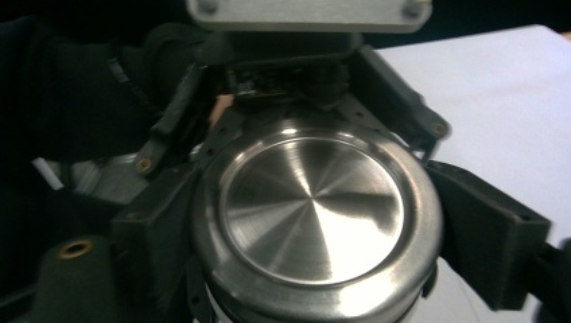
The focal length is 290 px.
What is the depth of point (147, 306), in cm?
6.7
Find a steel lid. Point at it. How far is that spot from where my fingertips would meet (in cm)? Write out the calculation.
Where the fingertips would meet: pixel (308, 178), depth: about 11.2 cm
Steel lid: pixel (318, 218), depth: about 8.1 cm
Forward = object depth - fingertip depth = 8.1 - 11.2 = -3.1 cm
Right of the fingertips: about 0.0 cm
Down from the fingertips: about 0.9 cm
Distance = sqrt(forward^2 + right^2 + down^2) = sqrt((-3.1)^2 + 0.0^2 + 0.9^2) = 3.2 cm
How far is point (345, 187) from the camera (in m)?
0.086
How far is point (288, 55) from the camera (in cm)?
12.0
